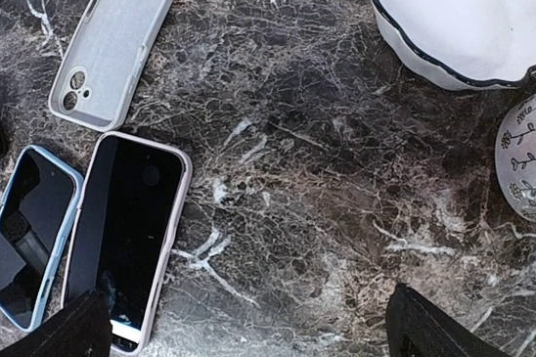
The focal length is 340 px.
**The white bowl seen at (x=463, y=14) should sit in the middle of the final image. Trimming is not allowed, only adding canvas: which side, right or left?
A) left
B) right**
B

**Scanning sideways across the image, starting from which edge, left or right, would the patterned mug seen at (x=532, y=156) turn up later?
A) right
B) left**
B

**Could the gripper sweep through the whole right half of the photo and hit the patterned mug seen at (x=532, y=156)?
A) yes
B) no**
A

